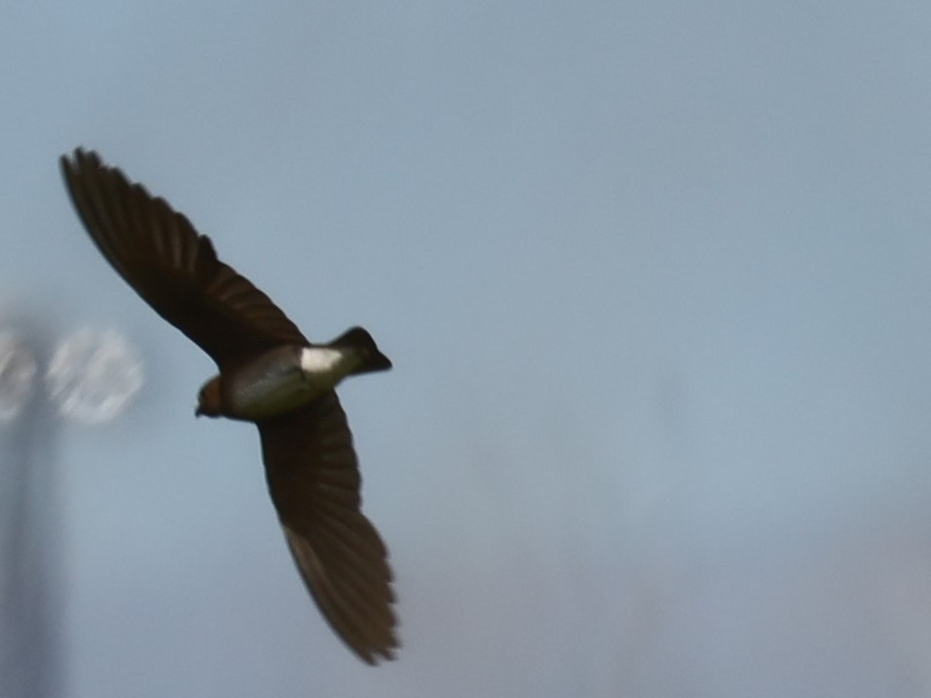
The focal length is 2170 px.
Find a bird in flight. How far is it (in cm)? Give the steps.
Position in the image: (259, 392)
Endpoints: (78, 148), (396, 646)
Size in the image = √((396 - 78)² + (646 - 148)²) = 591 px
Physical size ≈ 29.0 cm
Distance = focal length × physical size / size in the image = 2170 × 29.0 / 591 = 106.5 cm
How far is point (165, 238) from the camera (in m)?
1.04
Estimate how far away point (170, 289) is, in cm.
105.9
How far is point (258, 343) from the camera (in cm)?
107.6
